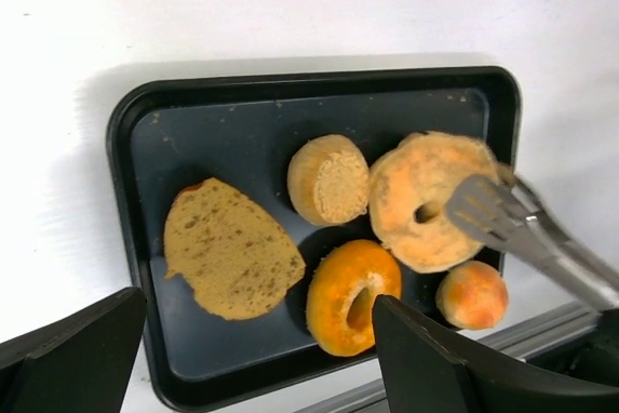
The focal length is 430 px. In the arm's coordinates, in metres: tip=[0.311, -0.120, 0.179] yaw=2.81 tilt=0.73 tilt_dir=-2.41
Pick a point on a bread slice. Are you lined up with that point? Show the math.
Bread slice: at (241, 264)
Where the gripper would land if it went straight down: (177, 225)
Gap right in the image ≈ 0.044 m
Gap up in the image ≈ -0.032 m
Image right, in the arm's axes = (cos(yaw), sin(yaw)) = (cos(2.81), sin(2.81)) = (-0.946, 0.326)
Image up, in the arm's axes = (-sin(yaw), cos(yaw)) = (-0.326, -0.946)
Move = gap right × image right + gap up × image up = 0.044 × (-0.946, 0.326) + (-0.032) × (-0.326, -0.946) = (-0.031, 0.045) m
Target = tip + move = (0.311, -0.120) + (-0.031, 0.045) = (0.280, -0.075) m
Distance to move = √((-0.031)² + 0.045²) = 0.055 m
Lined up (within 0.02 m)? 0.055 ≥ 0.02, so no
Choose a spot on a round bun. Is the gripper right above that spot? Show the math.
Round bun: at (416, 177)
Where the gripper would land if it went straight down: (177, 225)
Gap right in the image ≈ 0.180 m
Gap up in the image ≈ 0.027 m
Image right, in the arm's axes = (cos(yaw), sin(yaw)) = (cos(2.81), sin(2.81)) = (-0.946, 0.326)
Image up, in the arm's axes = (-sin(yaw), cos(yaw)) = (-0.326, -0.946)
Move = gap right × image right + gap up × image up = 0.180 × (-0.946, 0.326) + 0.027 × (-0.326, -0.946) = (-0.179, 0.033) m
Target = tip + move = (0.311, -0.120) + (-0.179, 0.033) = (0.132, -0.087) m
Distance to move = √((-0.179)² + 0.033²) = 0.182 m
Lined up (within 0.02 m)? 0.182 ≥ 0.02, so no
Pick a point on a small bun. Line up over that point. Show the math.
Small bun: at (471, 294)
Where the gripper would land if it went straight down: (177, 225)
Gap right in the image ≈ 0.258 m
Gap up in the image ≈ -0.080 m
Image right, in the arm's axes = (cos(yaw), sin(yaw)) = (cos(2.81), sin(2.81)) = (-0.946, 0.326)
Image up, in the arm's axes = (-sin(yaw), cos(yaw)) = (-0.326, -0.946)
Move = gap right × image right + gap up × image up = 0.258 × (-0.946, 0.326) + (-0.080) × (-0.326, -0.946) = (-0.218, 0.160) m
Target = tip + move = (0.311, -0.120) + (-0.218, 0.160) = (0.093, 0.040) m
Distance to move = √((-0.218)² + 0.160²) = 0.270 m
Already lined up (within 0.02 m)? 0.270 ≥ 0.02, so no
